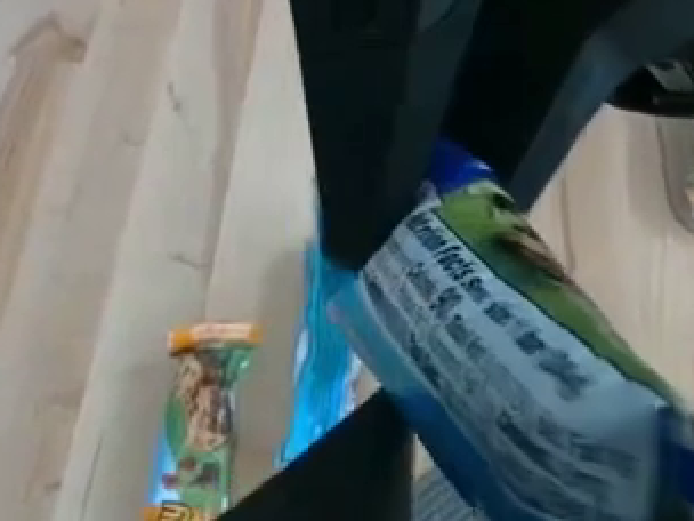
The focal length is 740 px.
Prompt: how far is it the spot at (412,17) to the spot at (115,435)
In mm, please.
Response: Roughly 280 mm

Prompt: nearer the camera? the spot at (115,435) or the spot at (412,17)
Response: The spot at (412,17)

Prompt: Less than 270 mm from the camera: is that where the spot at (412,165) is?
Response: Yes

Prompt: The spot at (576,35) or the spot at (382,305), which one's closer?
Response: The spot at (382,305)

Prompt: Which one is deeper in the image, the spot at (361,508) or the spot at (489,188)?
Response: The spot at (489,188)

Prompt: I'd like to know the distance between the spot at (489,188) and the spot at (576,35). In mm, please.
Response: Roughly 44 mm

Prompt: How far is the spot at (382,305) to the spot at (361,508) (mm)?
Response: Roughly 40 mm

